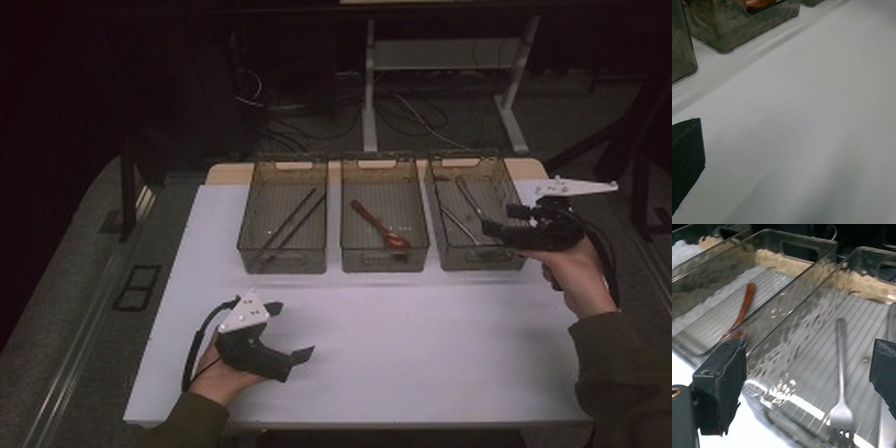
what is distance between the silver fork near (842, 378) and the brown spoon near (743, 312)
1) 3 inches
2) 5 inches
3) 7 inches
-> 3) 7 inches
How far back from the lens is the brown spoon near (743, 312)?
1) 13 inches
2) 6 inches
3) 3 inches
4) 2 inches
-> 1) 13 inches
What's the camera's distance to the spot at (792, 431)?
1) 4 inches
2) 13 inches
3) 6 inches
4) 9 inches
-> 3) 6 inches
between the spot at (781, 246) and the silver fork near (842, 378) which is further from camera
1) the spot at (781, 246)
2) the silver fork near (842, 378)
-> 1) the spot at (781, 246)
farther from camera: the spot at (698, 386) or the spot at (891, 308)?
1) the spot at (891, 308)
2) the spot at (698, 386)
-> 1) the spot at (891, 308)
